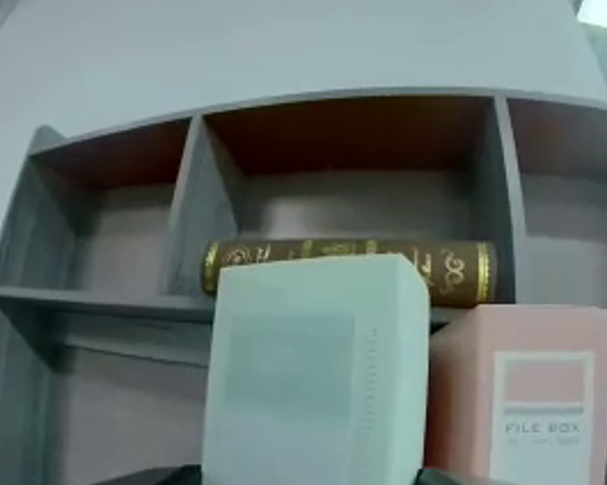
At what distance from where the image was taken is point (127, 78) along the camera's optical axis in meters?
0.681

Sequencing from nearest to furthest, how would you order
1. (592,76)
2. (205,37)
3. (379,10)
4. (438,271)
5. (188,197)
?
1. (438,271)
2. (188,197)
3. (592,76)
4. (379,10)
5. (205,37)

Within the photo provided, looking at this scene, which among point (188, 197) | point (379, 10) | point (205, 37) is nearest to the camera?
point (188, 197)

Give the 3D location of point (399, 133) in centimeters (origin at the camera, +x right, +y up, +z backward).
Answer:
(10.5, 12.2, -37.7)

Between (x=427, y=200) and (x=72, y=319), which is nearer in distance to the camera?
(x=427, y=200)

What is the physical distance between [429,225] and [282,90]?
32.1 cm

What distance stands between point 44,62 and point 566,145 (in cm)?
124.6

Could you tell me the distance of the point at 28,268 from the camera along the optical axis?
440 millimetres

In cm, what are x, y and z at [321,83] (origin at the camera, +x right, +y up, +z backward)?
(2.8, 25.1, -53.7)

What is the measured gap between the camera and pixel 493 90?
0.304 meters

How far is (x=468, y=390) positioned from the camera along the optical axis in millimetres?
122

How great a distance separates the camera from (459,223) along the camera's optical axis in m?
0.401

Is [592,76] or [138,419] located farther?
[592,76]

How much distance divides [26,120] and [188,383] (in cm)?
85.3

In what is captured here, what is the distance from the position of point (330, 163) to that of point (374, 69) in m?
0.200

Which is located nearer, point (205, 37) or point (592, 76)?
point (592, 76)

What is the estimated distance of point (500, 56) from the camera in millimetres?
489

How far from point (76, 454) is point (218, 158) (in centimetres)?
47.2

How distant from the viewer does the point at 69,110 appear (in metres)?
0.705

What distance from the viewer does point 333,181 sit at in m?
0.457

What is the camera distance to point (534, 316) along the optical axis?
12.0 centimetres

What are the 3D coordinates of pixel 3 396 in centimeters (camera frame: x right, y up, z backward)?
(-42.8, -20.0, -36.6)

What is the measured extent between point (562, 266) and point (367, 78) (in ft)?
1.247
